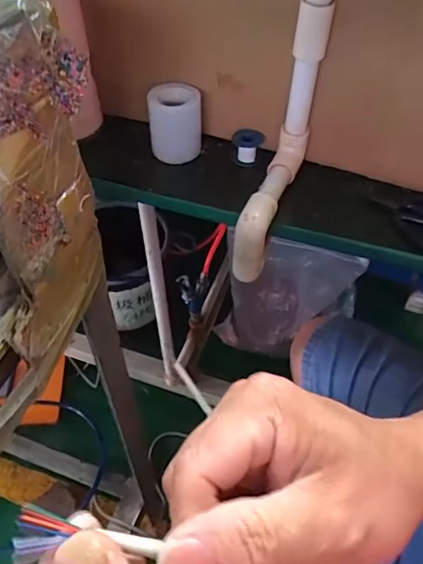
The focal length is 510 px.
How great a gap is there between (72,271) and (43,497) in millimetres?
745

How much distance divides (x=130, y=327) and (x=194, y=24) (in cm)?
77.1

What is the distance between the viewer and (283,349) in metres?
1.074

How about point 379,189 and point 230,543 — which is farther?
point 379,189

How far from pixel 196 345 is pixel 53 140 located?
76.1cm

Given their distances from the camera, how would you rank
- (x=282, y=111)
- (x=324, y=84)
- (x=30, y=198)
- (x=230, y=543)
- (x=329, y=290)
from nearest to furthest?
(x=230, y=543)
(x=30, y=198)
(x=324, y=84)
(x=282, y=111)
(x=329, y=290)

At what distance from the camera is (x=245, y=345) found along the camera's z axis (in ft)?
3.615

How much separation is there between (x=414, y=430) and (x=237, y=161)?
33.2 cm

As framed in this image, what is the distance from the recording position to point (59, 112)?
309 mm

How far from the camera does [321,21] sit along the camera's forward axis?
37.4 cm

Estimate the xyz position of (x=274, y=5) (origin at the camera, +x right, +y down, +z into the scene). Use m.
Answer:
(0.051, -0.222, 0.397)

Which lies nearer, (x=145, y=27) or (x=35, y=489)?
(x=145, y=27)

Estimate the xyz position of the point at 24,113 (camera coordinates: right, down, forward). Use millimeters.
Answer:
(-110, -99, 292)

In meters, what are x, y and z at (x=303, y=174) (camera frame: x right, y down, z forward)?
(0.091, -0.107, 0.498)

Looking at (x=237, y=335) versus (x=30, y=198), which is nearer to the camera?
(x=30, y=198)

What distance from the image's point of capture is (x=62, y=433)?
1053 mm

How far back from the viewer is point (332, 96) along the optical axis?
0.428m

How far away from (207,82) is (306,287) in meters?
0.579

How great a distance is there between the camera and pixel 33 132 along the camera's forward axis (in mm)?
301

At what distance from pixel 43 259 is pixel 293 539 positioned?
0.775 feet

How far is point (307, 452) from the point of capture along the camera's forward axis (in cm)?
19.5

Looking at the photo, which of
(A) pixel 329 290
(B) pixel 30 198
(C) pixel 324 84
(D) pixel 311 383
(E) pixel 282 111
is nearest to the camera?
(B) pixel 30 198

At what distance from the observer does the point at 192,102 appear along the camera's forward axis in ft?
1.527
